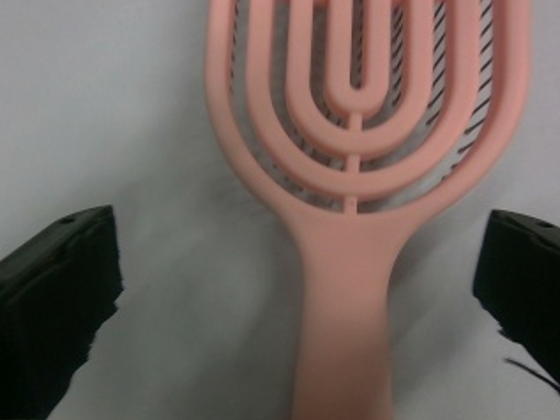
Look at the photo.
Measured in 3D, the distance from the spot at (530, 293) to the spot at (106, 186) is 116 mm.
Measured in 3D, the distance from the spot at (126, 353) to the spot at (106, 240) is 48 mm.
Measured in 3D, the distance from the spot at (15, 37) to the spot at (394, 187) is 137 mm.
The spot at (106, 186) has a depth from the camera of 120 mm.
